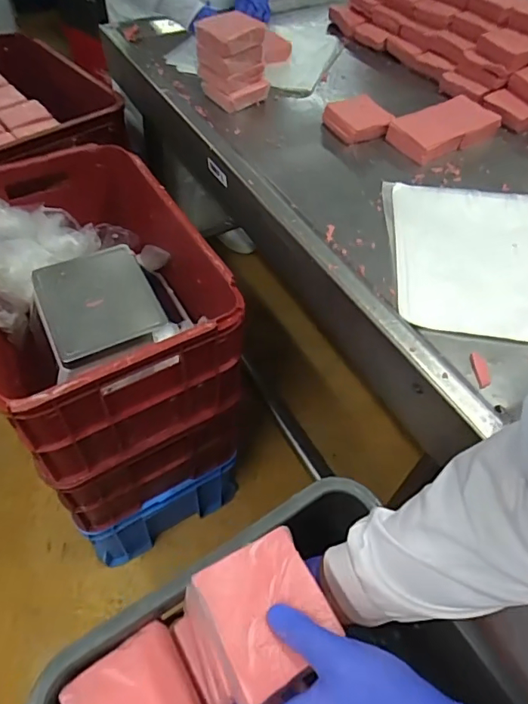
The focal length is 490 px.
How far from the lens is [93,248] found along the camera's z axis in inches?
37.05

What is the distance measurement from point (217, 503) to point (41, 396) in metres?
0.77

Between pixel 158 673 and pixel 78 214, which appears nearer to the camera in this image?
pixel 158 673

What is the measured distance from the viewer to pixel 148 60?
962 mm

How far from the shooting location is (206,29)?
30.93 inches

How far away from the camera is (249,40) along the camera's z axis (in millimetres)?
791

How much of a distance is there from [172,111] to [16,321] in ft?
1.60

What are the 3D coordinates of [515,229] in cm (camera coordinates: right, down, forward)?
(37.0, -18.3, 70.9)

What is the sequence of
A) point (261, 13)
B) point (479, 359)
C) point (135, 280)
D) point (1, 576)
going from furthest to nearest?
point (1, 576), point (261, 13), point (135, 280), point (479, 359)

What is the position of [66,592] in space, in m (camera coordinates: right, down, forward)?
(-0.458, 0.552, 1.180)

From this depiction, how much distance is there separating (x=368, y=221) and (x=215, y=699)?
0.59 meters

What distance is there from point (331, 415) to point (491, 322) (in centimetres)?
75.6

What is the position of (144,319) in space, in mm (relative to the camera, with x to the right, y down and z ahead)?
(-197, -56, 798)

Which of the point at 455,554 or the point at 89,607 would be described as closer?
the point at 455,554

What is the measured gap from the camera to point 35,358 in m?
0.94

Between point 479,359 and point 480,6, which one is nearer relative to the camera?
point 479,359

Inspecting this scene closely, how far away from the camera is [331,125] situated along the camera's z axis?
810 mm

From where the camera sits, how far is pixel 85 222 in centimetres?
98.0

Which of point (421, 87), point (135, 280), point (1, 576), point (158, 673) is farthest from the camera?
point (1, 576)

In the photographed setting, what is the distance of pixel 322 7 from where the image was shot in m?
1.08

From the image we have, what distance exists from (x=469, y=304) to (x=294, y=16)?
90.1 centimetres

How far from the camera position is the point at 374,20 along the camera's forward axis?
1031mm

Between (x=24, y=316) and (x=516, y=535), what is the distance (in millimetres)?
869
